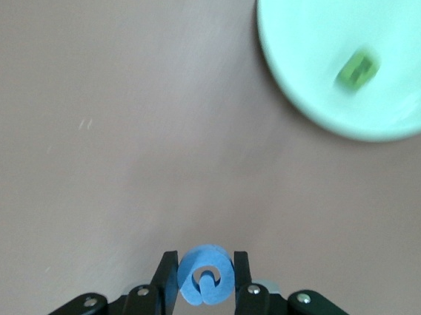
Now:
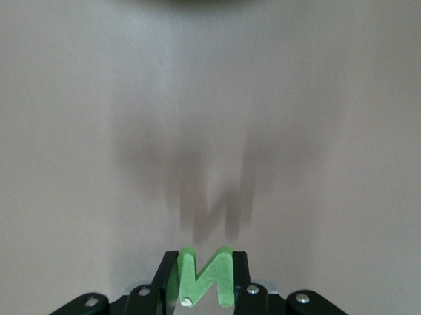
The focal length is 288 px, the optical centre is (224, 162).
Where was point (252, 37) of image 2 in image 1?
[361, 162]
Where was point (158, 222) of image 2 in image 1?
[257, 260]
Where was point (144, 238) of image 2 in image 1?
hidden
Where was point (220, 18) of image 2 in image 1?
[346, 145]
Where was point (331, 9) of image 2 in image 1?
[416, 160]
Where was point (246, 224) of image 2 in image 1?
[313, 280]
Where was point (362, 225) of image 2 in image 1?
[389, 306]
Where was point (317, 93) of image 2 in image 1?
[389, 209]
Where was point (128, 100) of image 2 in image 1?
[270, 176]
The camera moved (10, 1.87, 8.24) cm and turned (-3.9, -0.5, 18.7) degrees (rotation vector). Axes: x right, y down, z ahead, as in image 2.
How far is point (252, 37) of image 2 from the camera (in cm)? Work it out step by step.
In image 1: (361, 162)
Lens distortion: small
Corrected for the turn = (361, 162) rotated by (3.9, 0.5, -18.7) degrees = (355, 98)
Disparity in x = 355 - 252 = 103 px
Pixels from centre = 355 - 224 = 131 px
Depth = (focal length × move right - pixels from centre × move ahead) / disparity = (288 × 10 - 131 × 8.24) / 103 = (2880 - 1079.44) / 103 = 1800.56 / 103 = 17.5 cm
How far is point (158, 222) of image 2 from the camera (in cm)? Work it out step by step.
In image 1: (257, 260)
Lens distortion: small
Corrected for the turn = (257, 260) rotated by (3.9, 0.5, -18.7) degrees = (285, 223)
Disparity in x = 285 - 158 = 127 px
Pixels from centre = 285 - 224 = 61 px
Depth = (focal length × move right - pixels from centre × move ahead) / disparity = (288 × 10 - 61 × 8.24) / 127 = (2880 - 502.64) / 127 = 2377.36 / 127 = 18.7 cm
